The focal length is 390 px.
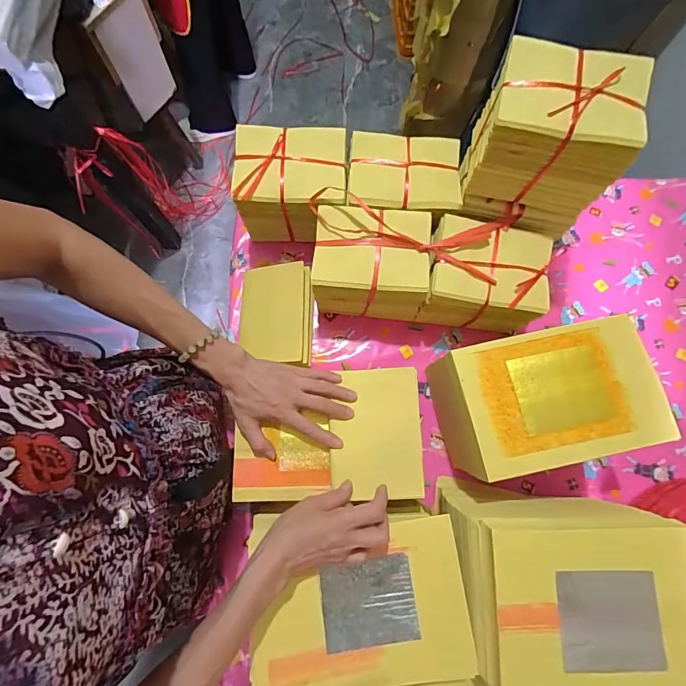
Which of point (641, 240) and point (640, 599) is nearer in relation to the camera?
point (640, 599)

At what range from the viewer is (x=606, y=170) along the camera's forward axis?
461mm

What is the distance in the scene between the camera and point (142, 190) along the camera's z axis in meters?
1.169

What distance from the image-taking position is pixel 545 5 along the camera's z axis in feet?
2.977

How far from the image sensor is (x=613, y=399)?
1.531ft

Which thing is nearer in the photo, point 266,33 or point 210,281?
point 210,281

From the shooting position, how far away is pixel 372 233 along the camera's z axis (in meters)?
0.539

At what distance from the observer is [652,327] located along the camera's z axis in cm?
66.4

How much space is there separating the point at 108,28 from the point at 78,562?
1269 millimetres

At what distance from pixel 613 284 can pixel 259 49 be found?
1.658m

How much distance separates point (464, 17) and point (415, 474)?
4.163 feet

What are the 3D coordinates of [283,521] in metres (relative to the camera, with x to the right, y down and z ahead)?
(-0.063, 0.188, 0.410)

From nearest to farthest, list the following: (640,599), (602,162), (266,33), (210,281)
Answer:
(640,599) → (602,162) → (210,281) → (266,33)

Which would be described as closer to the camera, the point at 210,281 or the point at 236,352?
the point at 236,352

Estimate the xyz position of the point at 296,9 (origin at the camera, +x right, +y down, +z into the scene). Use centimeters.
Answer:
(-19.8, -142.3, 166.7)

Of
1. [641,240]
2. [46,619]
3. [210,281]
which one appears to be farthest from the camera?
[210,281]

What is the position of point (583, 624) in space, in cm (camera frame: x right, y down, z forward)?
(24.5, 28.7, 39.8)

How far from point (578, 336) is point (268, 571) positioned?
447mm

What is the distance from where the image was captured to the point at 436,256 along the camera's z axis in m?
0.546

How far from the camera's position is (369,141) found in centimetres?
58.2

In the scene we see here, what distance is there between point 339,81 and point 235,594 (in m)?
1.794

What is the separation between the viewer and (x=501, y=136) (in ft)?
1.494

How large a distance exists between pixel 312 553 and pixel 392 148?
0.553 metres
